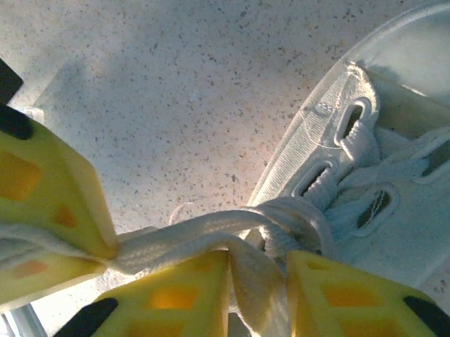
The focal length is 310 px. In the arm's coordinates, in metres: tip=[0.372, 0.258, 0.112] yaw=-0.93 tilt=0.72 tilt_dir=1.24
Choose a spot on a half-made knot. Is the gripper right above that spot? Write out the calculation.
Half-made knot: at (291, 219)
Spot straight below the gripper: (257, 265)
Gap right in the image ~ 0.005 m
Gap up in the image ~ 0.013 m
Image right, in the arm's axes = (cos(yaw), sin(yaw)) = (cos(-0.93), sin(-0.93)) = (0.598, -0.802)
Image up, in the arm's axes = (-sin(yaw), cos(yaw)) = (0.802, 0.598)
Move = gap right * image right + gap up * image up = 0.005 * (0.598, -0.802) + 0.013 * (0.802, 0.598) = (0.013, 0.004) m
New position = tip + move = (0.372, 0.258) + (0.013, 0.004) = (0.385, 0.262) m
Distance to move = sqrt(0.013**2 + 0.004**2) = 0.014 m
Lined up (within 0.02 m)? 0.014 < 0.02, so yes
